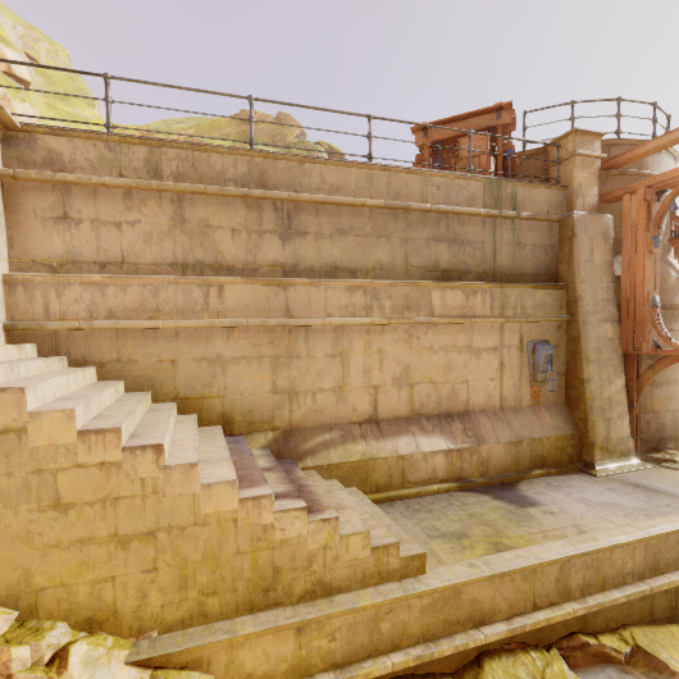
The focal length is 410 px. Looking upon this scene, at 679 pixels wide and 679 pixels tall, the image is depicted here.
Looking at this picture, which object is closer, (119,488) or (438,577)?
(119,488)

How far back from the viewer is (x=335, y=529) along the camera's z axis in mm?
4324

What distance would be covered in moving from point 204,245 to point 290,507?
173 inches

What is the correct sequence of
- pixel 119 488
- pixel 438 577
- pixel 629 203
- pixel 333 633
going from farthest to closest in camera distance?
pixel 629 203, pixel 438 577, pixel 333 633, pixel 119 488

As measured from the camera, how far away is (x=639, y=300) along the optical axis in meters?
8.69

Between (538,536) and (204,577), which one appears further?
(538,536)

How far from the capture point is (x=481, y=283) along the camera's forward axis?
809 cm

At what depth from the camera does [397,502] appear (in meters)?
6.85

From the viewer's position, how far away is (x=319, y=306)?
7.03 m

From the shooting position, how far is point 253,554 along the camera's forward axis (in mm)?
4029

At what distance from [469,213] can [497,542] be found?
5831mm

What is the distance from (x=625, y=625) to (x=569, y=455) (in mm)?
3336

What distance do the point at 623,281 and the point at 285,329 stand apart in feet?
24.2

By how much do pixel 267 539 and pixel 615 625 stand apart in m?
5.04

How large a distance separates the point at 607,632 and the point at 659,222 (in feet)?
24.5

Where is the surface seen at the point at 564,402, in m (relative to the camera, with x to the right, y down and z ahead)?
(4.79, 1.37, 8.87)

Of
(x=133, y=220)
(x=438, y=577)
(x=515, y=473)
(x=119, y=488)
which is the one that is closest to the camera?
(x=119, y=488)

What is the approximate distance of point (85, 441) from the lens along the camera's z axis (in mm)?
3535

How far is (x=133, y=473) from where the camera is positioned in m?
3.67

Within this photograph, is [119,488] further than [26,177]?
No

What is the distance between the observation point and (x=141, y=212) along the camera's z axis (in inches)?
247

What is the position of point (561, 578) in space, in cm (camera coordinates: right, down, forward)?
(282, 305, 517)

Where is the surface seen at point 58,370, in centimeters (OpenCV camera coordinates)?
(-360, 41, 512)
